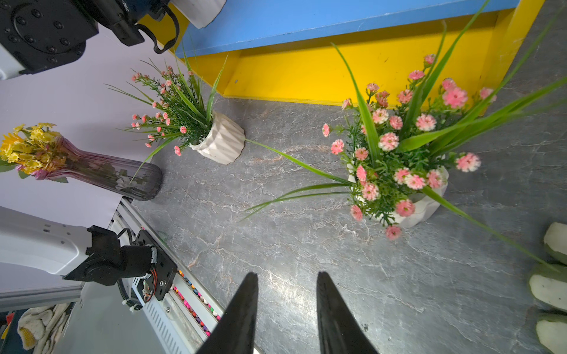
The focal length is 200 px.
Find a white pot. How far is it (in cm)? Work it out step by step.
Pixel: (221, 146)
Edge pixels: (209, 157), (234, 122)
Size in the image = √((234 - 209)² + (157 - 122)²) = 43 px
Actual size ≈ 8.4 cm
Depth = focal length × actual size / size in the image = 200 × 8.4 / 43 = 39.1 cm
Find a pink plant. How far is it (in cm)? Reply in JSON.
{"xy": [467, 162], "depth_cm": 11.7}
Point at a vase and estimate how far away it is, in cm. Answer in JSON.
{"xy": [105, 171], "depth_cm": 46.7}
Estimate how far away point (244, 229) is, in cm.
36.3
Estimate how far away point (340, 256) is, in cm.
26.7
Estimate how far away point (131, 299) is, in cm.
45.2
